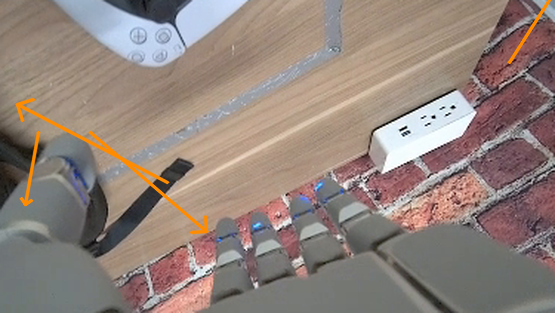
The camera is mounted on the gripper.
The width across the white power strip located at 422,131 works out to 7.1 cm.
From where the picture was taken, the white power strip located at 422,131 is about 50.8 cm away.
